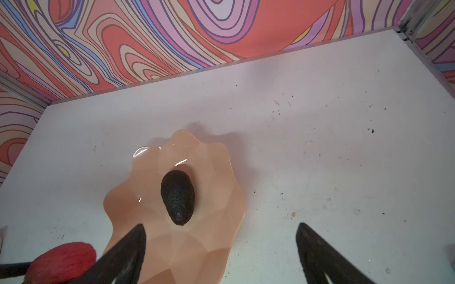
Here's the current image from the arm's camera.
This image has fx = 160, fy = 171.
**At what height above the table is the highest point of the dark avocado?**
Roughly 58 mm

